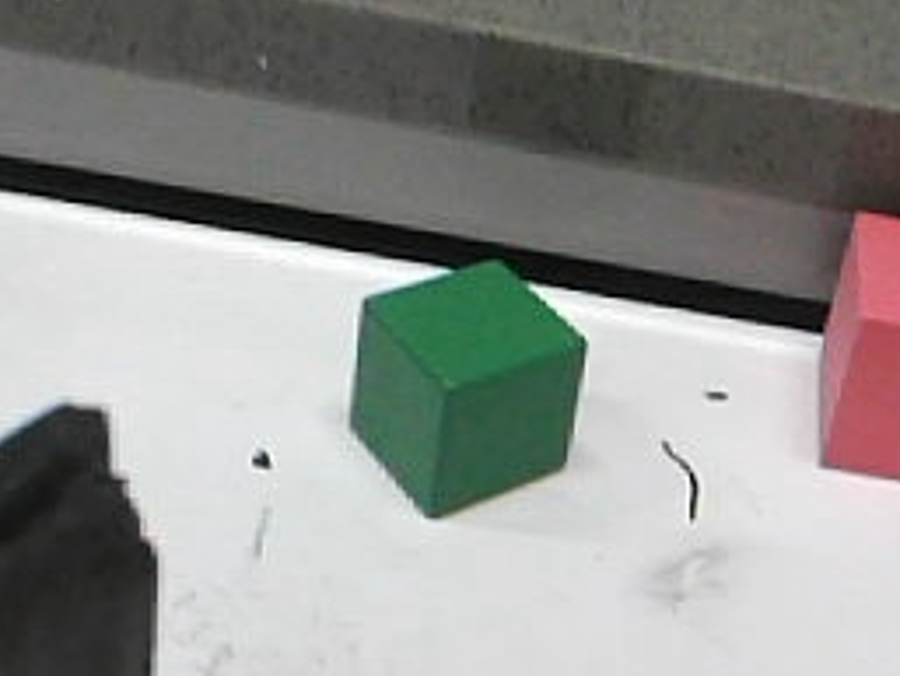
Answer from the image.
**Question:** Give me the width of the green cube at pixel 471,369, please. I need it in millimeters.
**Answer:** 74 millimeters.

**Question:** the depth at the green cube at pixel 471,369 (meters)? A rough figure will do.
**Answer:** 0.47 meters.

